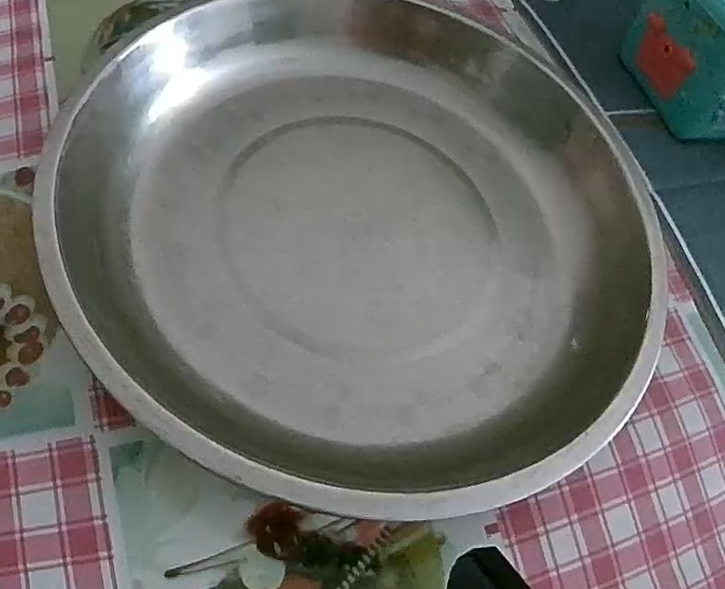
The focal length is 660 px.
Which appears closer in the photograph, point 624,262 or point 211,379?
point 211,379

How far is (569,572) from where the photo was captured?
204 millimetres

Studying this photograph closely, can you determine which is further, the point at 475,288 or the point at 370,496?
the point at 475,288

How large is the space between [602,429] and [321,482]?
3.65 inches

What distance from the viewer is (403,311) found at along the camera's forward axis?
0.243 meters

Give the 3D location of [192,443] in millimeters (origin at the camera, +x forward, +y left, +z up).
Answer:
(171, 45, -40)

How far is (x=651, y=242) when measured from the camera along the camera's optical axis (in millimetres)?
244

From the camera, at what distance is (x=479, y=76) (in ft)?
0.968

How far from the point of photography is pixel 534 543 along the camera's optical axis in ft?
0.681

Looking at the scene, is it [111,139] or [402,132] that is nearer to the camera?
[111,139]

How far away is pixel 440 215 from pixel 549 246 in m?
0.049

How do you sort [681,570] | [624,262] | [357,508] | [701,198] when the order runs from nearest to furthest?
[357,508] → [681,570] → [624,262] → [701,198]

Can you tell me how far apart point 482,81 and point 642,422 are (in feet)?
0.532

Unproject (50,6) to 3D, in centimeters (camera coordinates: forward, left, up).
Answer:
(29.5, 15.1, 15.6)

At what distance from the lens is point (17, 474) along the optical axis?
18.6 cm

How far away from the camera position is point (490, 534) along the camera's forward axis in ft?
0.678

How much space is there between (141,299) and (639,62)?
0.303 meters

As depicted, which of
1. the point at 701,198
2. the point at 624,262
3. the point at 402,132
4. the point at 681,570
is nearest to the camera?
the point at 681,570

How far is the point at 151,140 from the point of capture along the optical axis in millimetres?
253

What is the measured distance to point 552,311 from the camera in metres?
0.255

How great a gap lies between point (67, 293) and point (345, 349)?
9.7cm

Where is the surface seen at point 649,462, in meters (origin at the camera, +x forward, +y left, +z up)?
(0.231, -0.113, -0.058)

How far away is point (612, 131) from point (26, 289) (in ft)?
0.817
